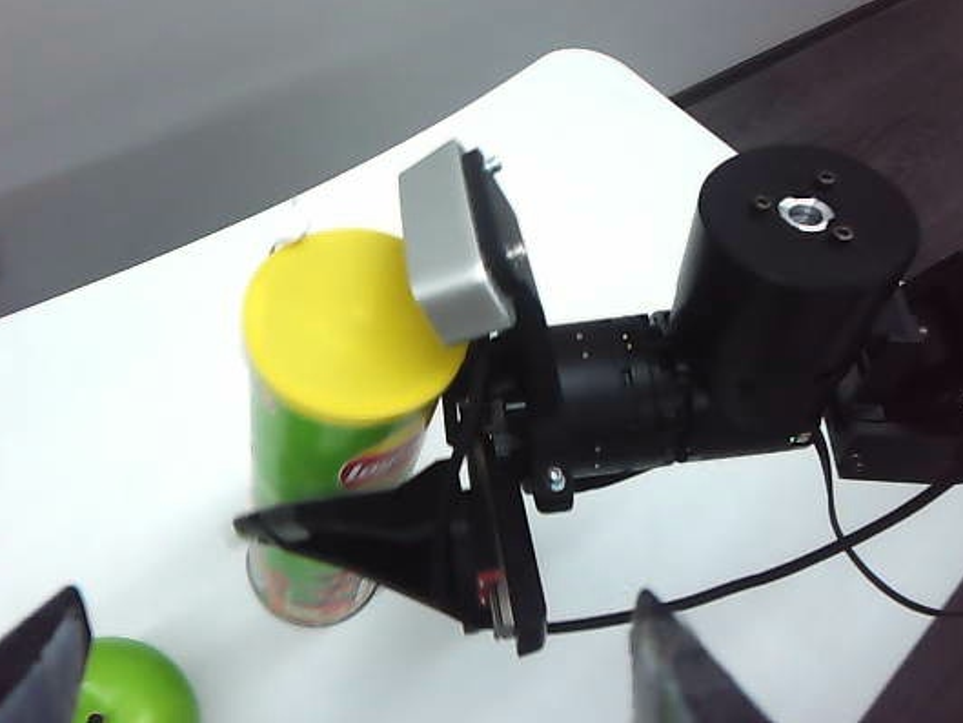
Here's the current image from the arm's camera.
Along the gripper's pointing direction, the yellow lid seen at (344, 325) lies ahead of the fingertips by 0.14 m.
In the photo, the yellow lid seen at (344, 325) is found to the left of the gripper.
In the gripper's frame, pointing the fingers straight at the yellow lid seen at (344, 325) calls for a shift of 0.02 m to the left and 0.05 m down.
